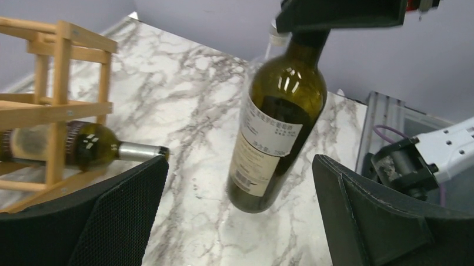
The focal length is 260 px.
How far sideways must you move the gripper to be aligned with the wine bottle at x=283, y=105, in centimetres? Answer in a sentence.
The TCP must translate sideways to align with the wine bottle at x=283, y=105, by 3.4 cm right.
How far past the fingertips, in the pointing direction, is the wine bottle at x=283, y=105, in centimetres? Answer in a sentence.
In the gripper's forward direction, the gap from the tips to the wine bottle at x=283, y=105 measures 7.2 cm.
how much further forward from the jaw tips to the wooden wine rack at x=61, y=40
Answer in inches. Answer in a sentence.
Depth-wise, along the approach, the wooden wine rack at x=61, y=40 lies in front of the fingers by 8.1 in.
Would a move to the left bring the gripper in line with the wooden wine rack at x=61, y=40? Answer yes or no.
Yes
